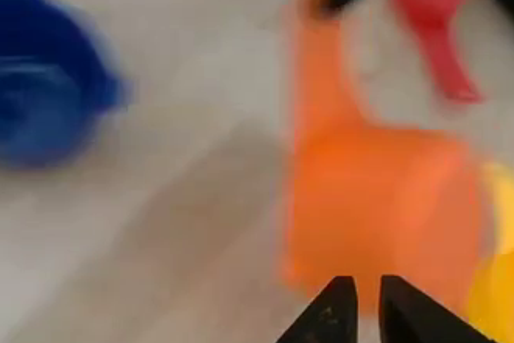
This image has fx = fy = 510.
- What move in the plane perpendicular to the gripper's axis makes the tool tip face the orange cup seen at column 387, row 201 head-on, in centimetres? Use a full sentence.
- To point right at the orange cup seen at column 387, row 201, I need to shift 1.1 cm to the right and 0.1 cm up.
